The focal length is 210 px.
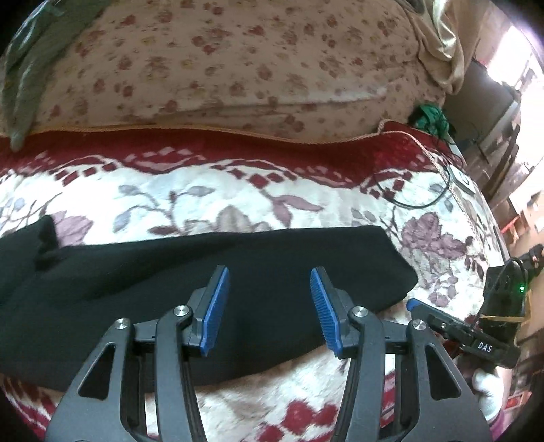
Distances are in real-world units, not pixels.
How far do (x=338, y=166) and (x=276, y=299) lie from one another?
0.330 m

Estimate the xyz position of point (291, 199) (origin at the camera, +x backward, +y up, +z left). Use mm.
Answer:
(-275, 30, -29)

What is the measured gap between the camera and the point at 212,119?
0.327m

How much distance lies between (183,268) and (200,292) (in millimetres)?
70

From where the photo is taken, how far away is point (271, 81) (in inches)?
12.67

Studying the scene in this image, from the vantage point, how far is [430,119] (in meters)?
0.425

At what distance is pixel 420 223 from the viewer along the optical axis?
31.2 cm

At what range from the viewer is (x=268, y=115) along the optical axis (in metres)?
0.351

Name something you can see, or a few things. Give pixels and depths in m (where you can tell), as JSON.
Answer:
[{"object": "grey-green cloth", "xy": [24, 68]}, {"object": "pants", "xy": [263, 289], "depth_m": 0.162}, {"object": "blanket", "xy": [238, 197], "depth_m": 0.245}, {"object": "bulky floral quilt", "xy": [238, 61], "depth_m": 0.290}, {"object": "thin black cable", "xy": [414, 207]}]

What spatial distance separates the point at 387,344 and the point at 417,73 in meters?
0.699

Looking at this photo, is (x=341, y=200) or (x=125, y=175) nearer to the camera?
(x=125, y=175)

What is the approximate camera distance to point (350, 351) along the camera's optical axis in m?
0.063

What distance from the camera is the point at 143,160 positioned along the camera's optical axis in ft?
0.799

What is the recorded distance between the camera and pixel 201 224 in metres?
0.200

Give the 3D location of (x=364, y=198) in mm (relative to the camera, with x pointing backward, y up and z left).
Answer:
(-361, 45, -177)

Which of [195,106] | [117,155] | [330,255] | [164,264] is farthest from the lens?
[195,106]

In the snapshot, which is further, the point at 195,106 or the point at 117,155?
the point at 195,106

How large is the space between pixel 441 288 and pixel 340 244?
9.07 inches
